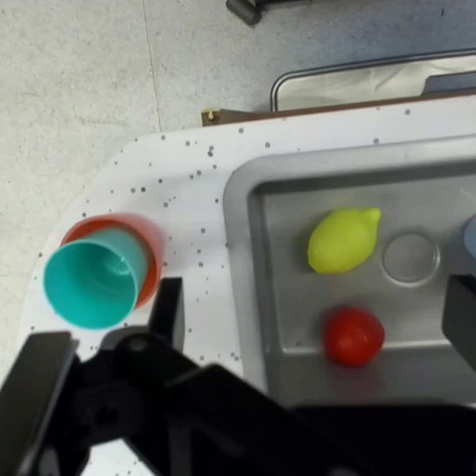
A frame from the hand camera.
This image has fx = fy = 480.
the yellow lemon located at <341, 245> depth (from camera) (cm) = 33.3
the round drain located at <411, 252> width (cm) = 4.0
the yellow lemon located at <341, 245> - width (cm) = 4.5
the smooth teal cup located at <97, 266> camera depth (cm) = 29.4
